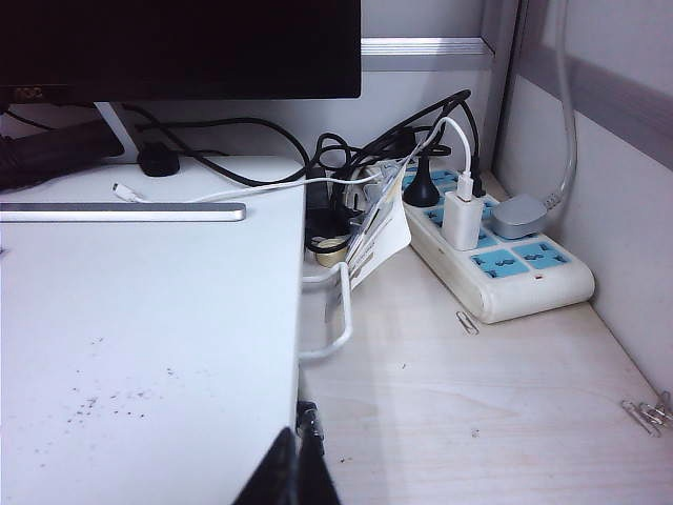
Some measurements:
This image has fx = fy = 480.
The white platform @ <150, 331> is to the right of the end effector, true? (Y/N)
N
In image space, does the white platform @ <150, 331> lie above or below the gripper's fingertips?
In the photo, the white platform @ <150, 331> is above the gripper's fingertips.
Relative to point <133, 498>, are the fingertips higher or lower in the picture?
The fingertips are higher in the picture.
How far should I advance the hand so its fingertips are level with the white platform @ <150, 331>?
Around 14.5 cm forward.
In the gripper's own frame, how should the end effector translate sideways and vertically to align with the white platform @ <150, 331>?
It's 10.3 cm left and 10.1 cm down.
